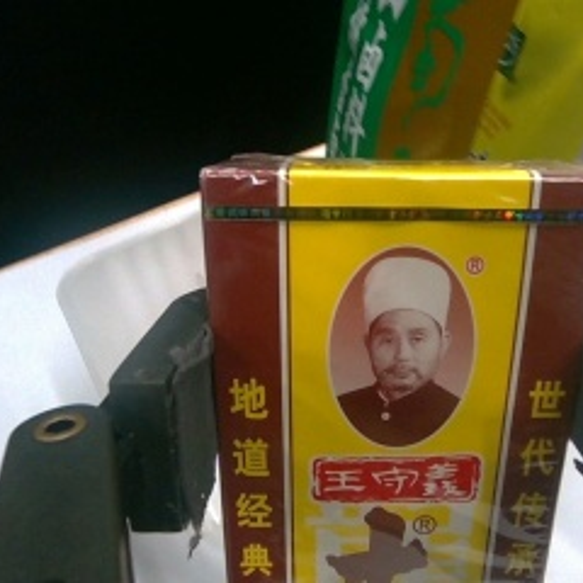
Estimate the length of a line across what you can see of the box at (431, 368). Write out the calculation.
Actual size ≈ 5.5 cm
Opposite edges: (214, 368), (579, 368)
Size in pixels = 579 − 214 = 365 px
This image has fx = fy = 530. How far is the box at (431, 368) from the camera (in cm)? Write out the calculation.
Distance = focal length × actual size / size in pixels = 530 × 5.5 / 365 = 8.0 cm
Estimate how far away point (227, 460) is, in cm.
8.4
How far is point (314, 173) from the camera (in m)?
0.071
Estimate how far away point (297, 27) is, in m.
1.290
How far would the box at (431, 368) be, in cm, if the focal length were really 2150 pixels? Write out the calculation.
Distance = focal length × actual size / size in pixels = 2150 × 5.5 / 365 = 32.4 cm
